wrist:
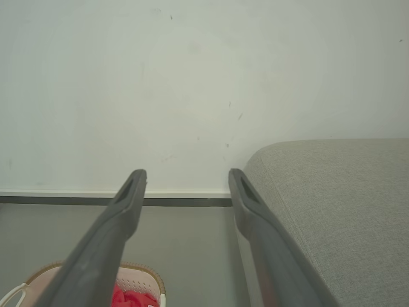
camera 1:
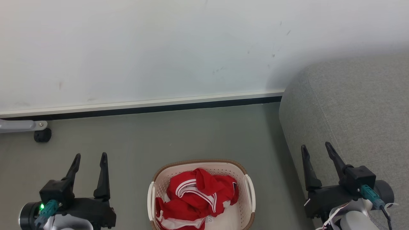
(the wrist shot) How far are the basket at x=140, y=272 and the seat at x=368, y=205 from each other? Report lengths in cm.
41.8 centimetres
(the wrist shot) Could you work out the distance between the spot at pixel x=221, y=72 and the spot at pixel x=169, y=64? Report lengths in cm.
13.3 centimetres
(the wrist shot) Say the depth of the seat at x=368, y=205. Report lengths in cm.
27.6 centimetres
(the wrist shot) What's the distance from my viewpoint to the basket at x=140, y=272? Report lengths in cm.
40.4 centimetres
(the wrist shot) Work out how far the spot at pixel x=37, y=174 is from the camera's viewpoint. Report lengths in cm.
69.2 centimetres
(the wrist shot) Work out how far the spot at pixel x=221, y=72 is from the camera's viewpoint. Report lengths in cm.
54.0 centimetres
